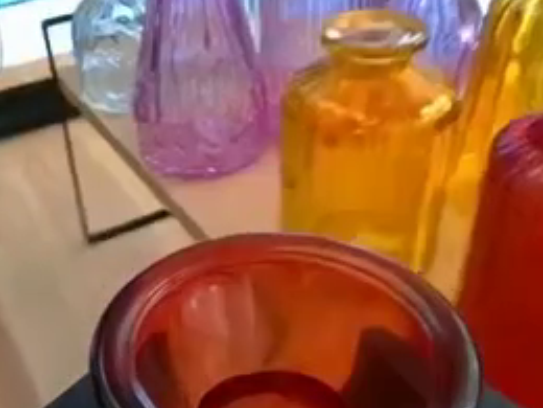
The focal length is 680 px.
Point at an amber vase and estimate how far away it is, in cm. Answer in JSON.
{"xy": [366, 105], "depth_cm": 22.4}
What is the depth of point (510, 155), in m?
0.172
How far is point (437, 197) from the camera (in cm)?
25.4
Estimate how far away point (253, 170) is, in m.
0.340
